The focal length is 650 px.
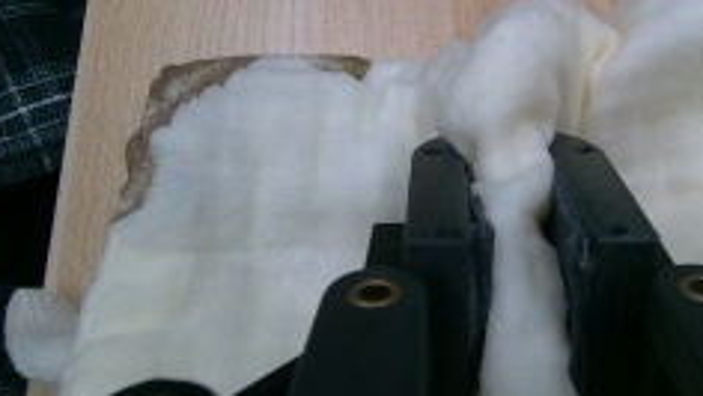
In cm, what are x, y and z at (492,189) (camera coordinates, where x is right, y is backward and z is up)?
(1.9, -8.5, 0.1)

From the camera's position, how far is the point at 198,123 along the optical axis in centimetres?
12.9

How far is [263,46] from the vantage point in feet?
0.45

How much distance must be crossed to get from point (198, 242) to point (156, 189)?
0.044 ft

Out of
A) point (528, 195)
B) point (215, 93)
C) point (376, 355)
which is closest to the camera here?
point (376, 355)

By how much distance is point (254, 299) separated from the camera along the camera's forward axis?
0.11 metres

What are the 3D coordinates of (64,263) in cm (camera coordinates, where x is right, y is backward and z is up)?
(-5.2, -13.0, -1.2)

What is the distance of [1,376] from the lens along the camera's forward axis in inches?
7.17

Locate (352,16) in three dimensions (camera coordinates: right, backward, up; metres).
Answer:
(0.001, -0.134, 0.038)

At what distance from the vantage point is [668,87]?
8.8cm

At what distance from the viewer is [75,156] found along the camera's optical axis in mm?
137

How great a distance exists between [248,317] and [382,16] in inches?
2.59

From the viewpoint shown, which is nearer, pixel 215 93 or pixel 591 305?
pixel 591 305

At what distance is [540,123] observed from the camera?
0.291ft

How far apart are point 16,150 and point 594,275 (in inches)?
6.51

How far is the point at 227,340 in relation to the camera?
10.0cm

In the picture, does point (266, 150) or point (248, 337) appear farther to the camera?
point (266, 150)

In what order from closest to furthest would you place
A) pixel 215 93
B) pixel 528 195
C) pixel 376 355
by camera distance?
1. pixel 376 355
2. pixel 528 195
3. pixel 215 93

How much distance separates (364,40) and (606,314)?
0.266 ft

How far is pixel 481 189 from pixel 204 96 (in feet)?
0.22

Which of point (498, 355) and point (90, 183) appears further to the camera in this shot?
point (90, 183)

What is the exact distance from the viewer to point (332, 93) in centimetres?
12.7

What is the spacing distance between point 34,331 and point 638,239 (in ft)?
0.31
